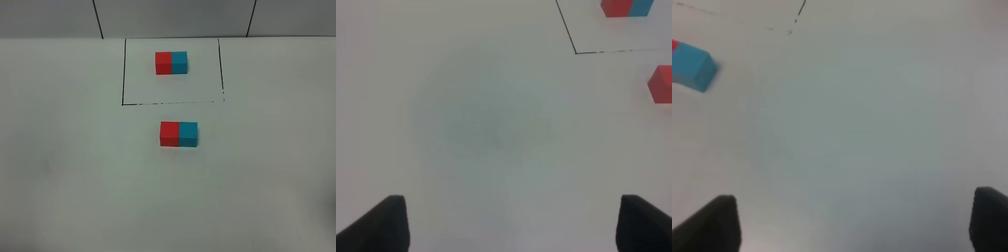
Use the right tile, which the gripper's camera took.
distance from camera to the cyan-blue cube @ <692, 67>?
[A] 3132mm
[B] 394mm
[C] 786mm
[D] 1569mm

[B]

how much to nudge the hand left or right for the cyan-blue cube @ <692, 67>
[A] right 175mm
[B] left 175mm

[B]

